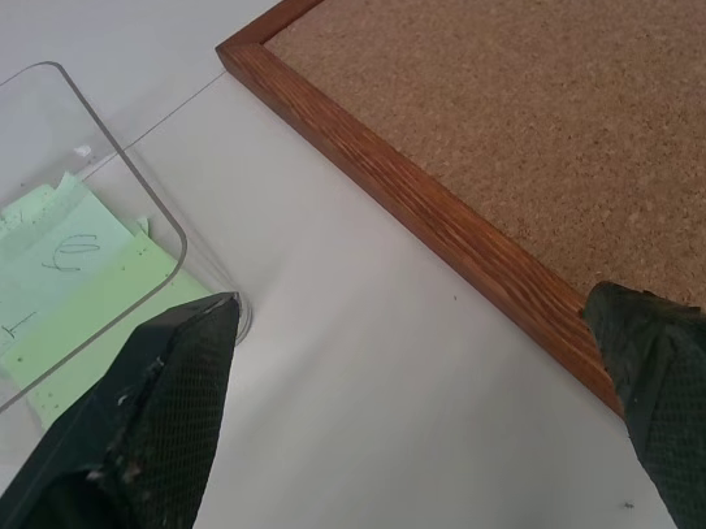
distance camera the surface at (x=704, y=343)
In cm, please. 6.7 cm
What is the depth separation between the surface at (x=459, y=255) and the surface at (x=339, y=161), the farther of the two? In cm, please. 4.3 cm
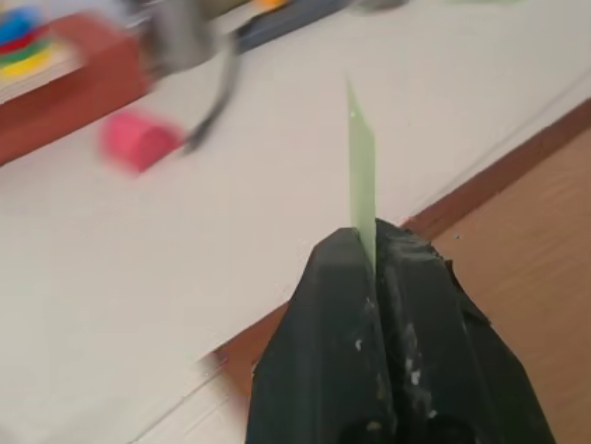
distance camera the surface at (x=184, y=166)
In cm, please. 43.3 cm
